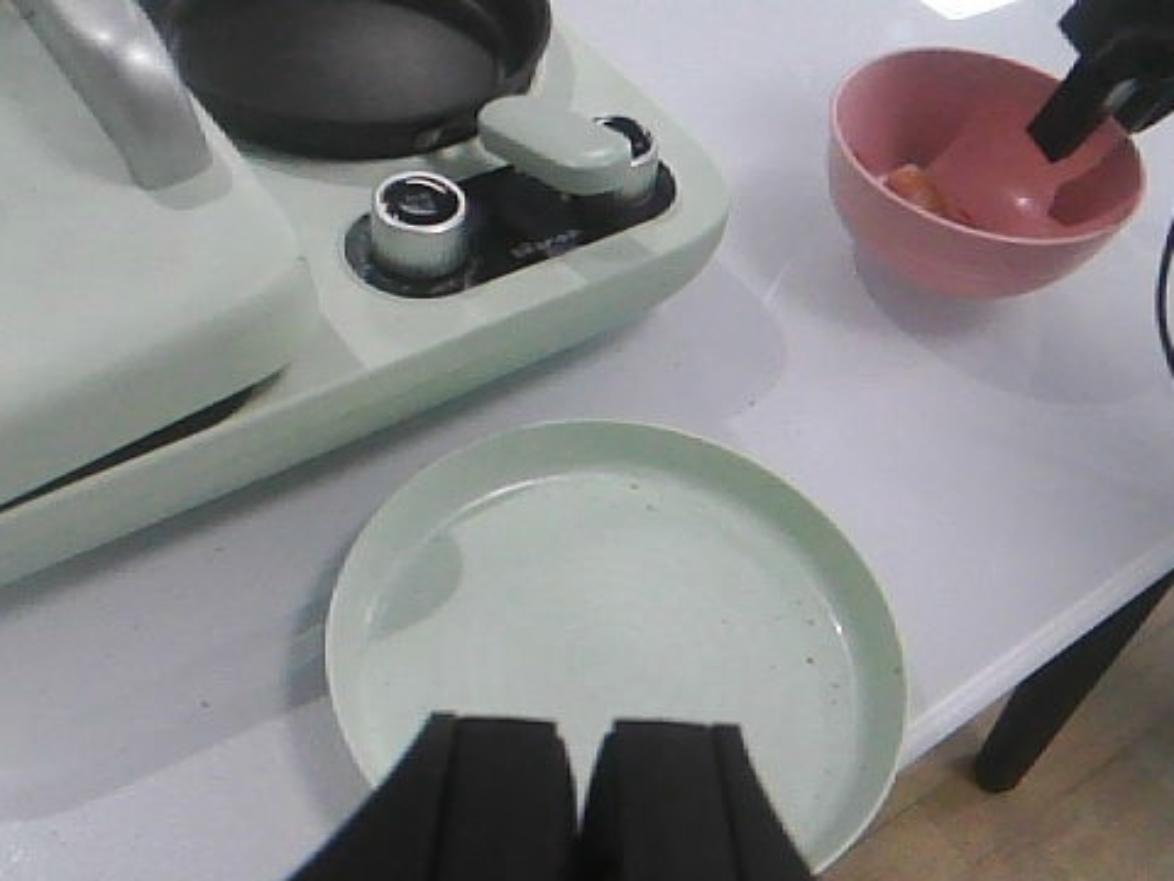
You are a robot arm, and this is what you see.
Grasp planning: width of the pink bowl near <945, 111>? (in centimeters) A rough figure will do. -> Somewhere near 13cm.
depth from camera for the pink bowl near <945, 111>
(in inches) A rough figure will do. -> Around 22in.
